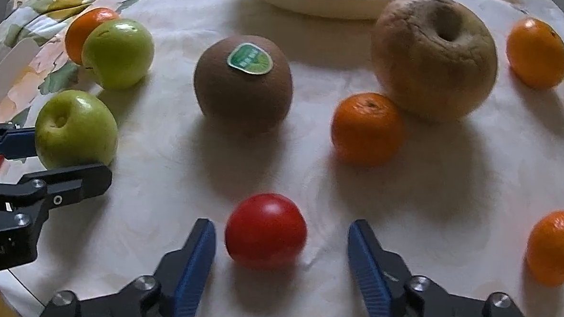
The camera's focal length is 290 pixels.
Which direction, right or left as seen by the camera, moves the red fruit seen at [267, 230] horizontally farther from the green apple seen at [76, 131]?

Right

If a scanner read the photo column by column starting from the left, which would it reach first: the red fruit seen at [267, 230] or the green apple?

The green apple

When a scanner sweeps this picture from top to bottom, does it reach the green apple earlier than the red fruit seen at [267, 230]?

Yes

A horizontal line sweeps down the photo from the top edge. Which of the green apple or the red fruit seen at [267, 230] does it touch first?

The green apple

